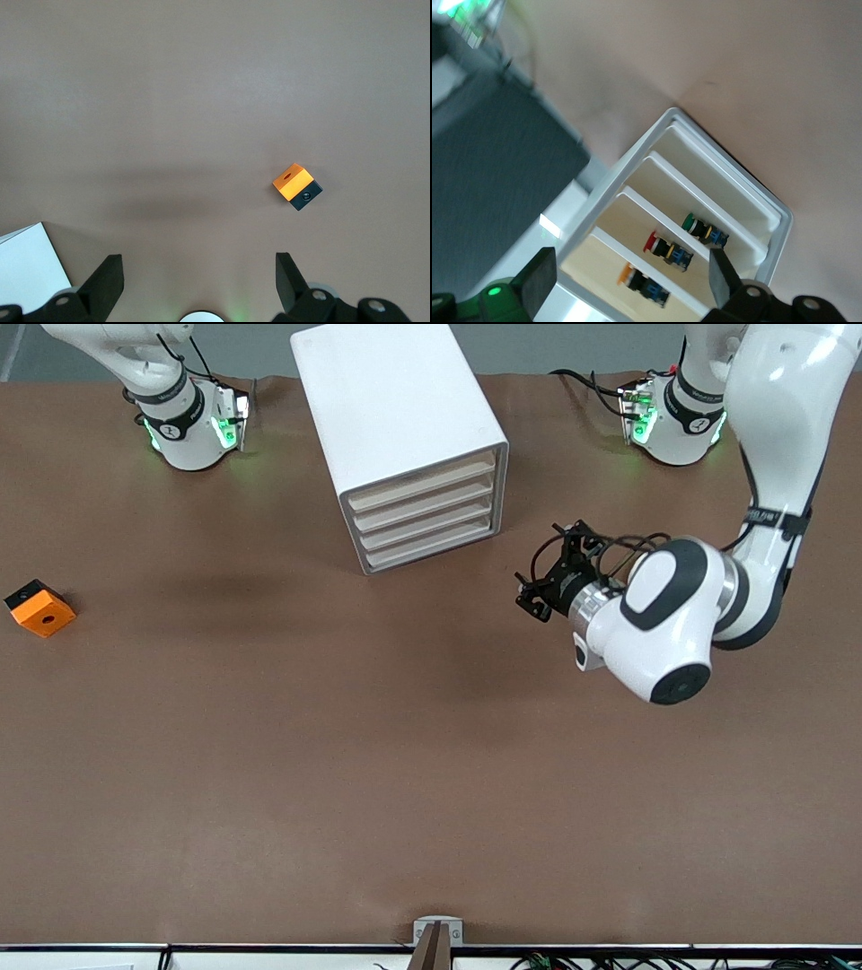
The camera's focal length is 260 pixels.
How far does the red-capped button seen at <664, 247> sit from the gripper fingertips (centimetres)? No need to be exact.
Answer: 28cm
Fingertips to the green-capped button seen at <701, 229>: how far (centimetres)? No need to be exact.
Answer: 32cm
